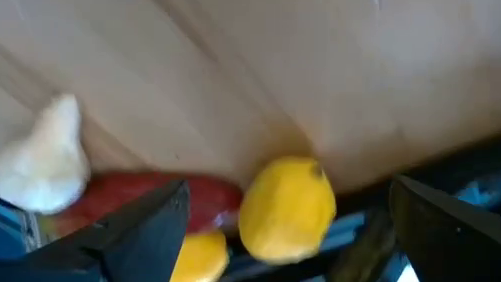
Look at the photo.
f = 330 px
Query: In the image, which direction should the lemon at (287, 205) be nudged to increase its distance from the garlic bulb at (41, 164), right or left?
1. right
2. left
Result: 1
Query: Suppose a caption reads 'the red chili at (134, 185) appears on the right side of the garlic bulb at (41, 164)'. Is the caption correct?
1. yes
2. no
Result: 1
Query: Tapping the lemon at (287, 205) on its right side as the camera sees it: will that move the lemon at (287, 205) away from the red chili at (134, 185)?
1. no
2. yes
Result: 1
